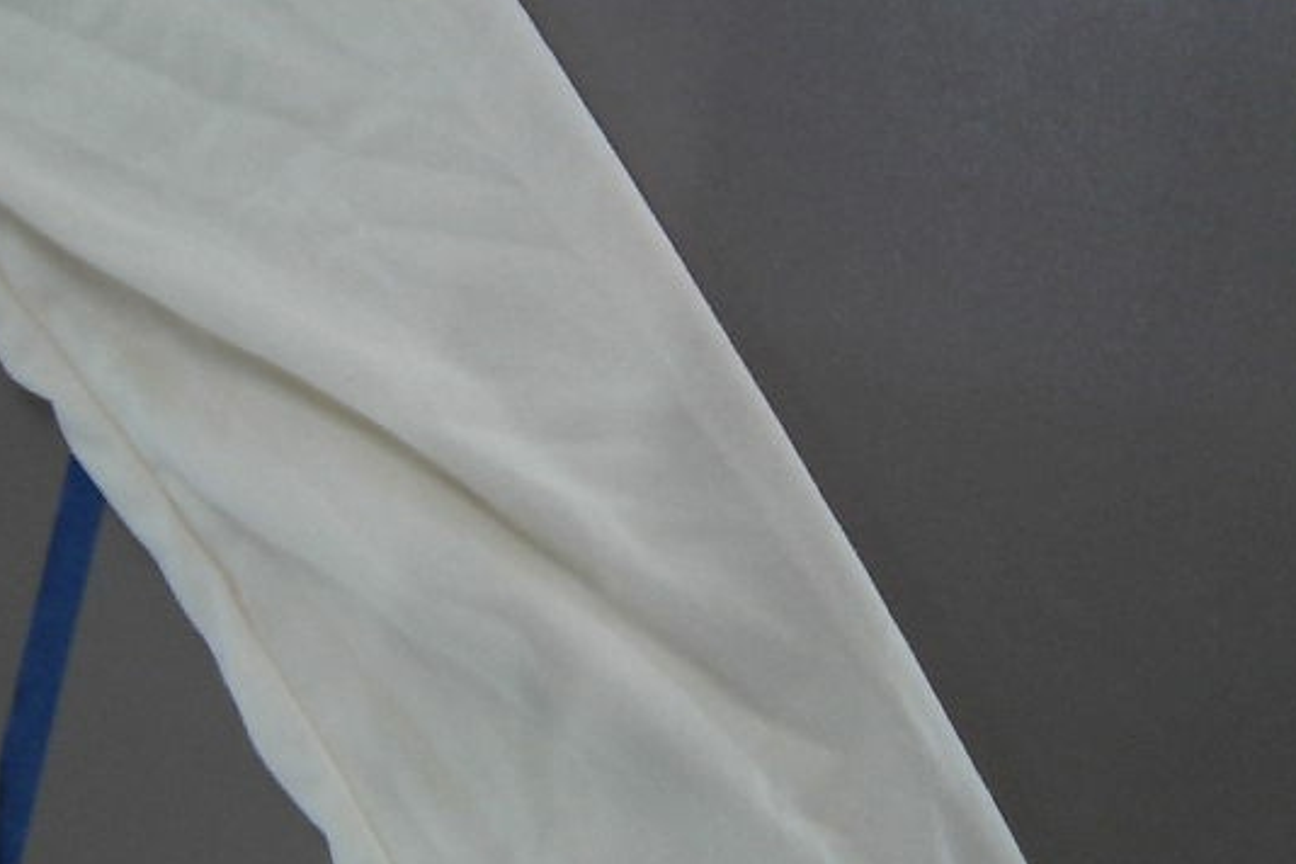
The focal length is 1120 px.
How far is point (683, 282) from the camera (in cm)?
19.3
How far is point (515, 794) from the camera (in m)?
0.19
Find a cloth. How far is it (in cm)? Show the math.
Pixel: (268, 192)
Opposite edges: (216, 657), (727, 339)
Apparent span = sqrt((727 - 216)^2 + (657 - 339)^2) = 602 px
True span ≈ 10.8 cm
Depth = focal length * true span / apparent span = 1120 * 10.8 / 602 = 20.1 cm
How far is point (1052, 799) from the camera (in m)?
0.18
